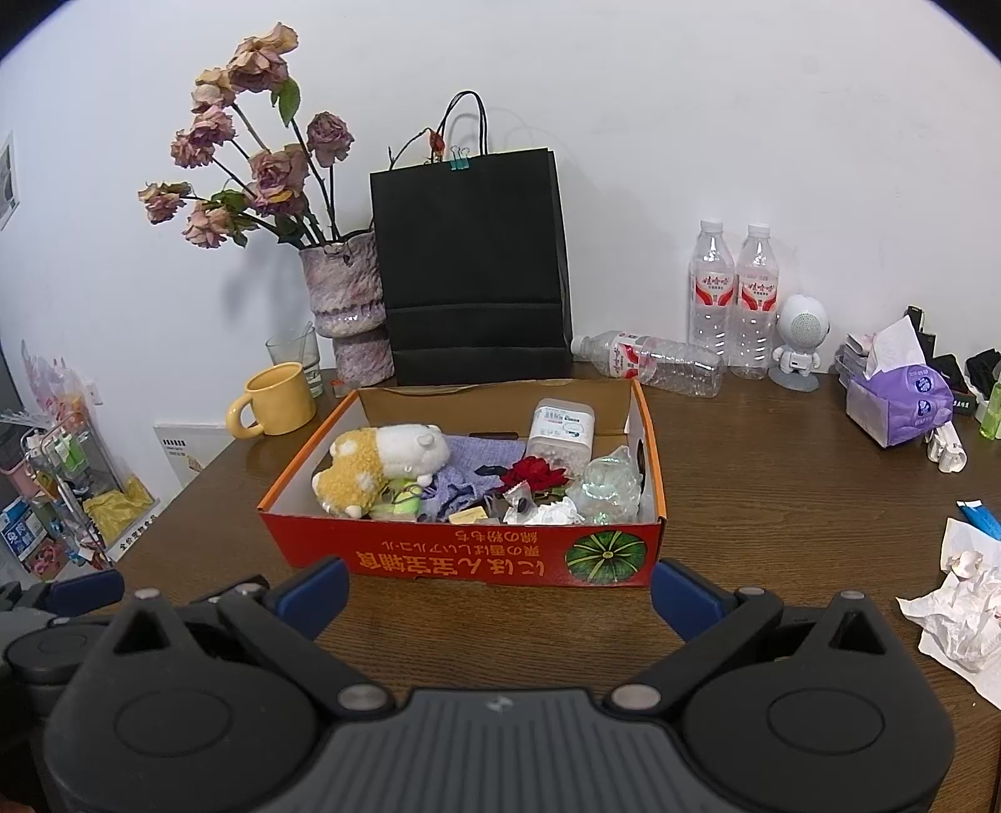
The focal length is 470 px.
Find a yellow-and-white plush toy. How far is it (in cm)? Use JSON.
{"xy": [366, 458], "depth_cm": 43.0}
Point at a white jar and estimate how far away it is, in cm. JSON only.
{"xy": [561, 436], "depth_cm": 45.2}
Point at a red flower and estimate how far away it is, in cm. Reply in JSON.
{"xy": [533, 469], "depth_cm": 42.5}
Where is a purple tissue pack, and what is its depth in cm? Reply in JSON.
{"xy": [898, 410], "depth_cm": 39.8}
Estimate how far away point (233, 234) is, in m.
0.533
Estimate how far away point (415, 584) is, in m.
0.374
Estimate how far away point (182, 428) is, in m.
1.093
